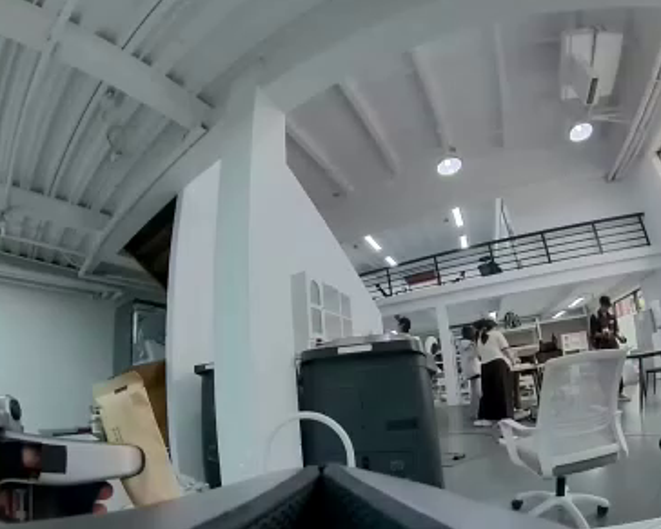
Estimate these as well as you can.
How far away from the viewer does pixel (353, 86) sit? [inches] 189.4in.
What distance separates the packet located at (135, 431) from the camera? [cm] 15.9cm.
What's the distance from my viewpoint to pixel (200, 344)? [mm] 1681mm.
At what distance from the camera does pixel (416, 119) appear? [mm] 5367mm.
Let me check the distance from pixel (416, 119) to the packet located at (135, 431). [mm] 6329mm.
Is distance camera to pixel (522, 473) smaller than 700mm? No.
